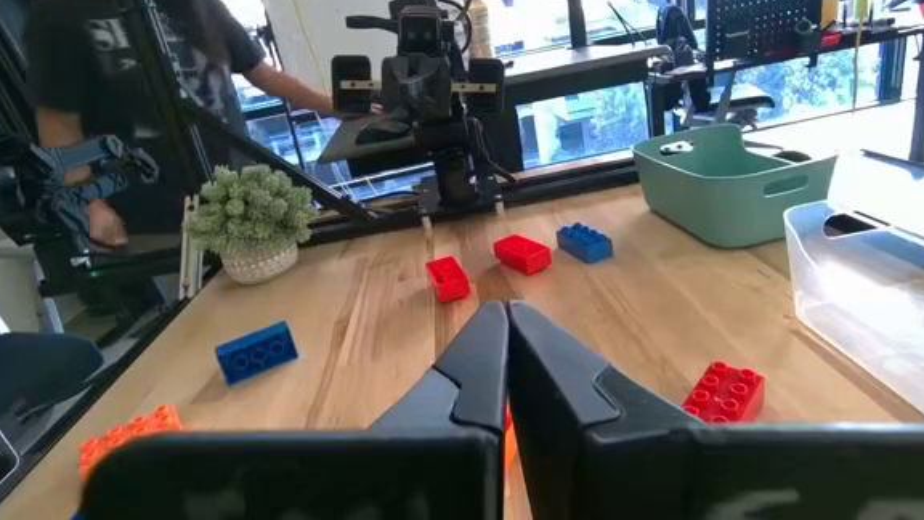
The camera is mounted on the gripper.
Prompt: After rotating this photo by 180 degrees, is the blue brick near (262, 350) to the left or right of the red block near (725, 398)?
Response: Right

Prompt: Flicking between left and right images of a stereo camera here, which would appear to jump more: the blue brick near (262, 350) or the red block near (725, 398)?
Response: The red block

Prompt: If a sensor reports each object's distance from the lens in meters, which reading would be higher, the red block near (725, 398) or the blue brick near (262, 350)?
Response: The blue brick

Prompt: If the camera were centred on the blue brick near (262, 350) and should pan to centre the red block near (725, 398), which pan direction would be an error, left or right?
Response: Left

